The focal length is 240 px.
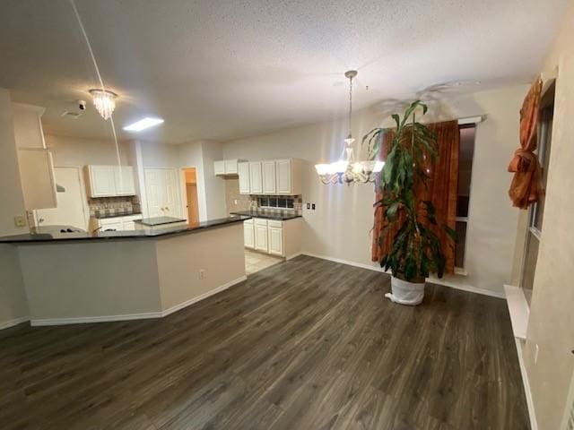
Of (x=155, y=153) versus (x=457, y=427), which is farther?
(x=155, y=153)

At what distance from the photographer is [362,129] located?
3963 millimetres

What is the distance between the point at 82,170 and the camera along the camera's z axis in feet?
17.5

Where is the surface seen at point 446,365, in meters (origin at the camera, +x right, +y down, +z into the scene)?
(1.35, 1.27, 2.02)

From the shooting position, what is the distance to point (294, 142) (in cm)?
483

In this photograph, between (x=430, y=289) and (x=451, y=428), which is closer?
(x=451, y=428)

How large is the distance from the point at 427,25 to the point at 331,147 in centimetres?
262

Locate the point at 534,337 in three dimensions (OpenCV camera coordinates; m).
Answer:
(1.73, 0.85, 1.66)

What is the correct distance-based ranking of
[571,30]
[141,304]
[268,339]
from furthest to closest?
[141,304] → [268,339] → [571,30]

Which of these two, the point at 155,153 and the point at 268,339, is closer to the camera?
the point at 268,339

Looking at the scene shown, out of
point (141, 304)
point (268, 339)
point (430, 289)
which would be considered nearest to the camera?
point (268, 339)

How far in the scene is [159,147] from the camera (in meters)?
6.24

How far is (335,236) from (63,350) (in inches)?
153

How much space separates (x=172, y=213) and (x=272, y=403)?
5.98m

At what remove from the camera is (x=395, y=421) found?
155cm

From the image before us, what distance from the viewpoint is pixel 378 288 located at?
345 cm

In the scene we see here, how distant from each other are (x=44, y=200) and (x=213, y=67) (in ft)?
9.14

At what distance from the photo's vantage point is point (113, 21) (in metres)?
1.61

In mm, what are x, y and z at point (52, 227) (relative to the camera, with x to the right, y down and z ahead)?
(-3426, 190, 3480)

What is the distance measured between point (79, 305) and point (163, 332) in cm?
109

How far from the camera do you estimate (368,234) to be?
4113 mm

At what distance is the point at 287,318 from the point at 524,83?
3831 mm

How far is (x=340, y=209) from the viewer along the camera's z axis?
439 cm
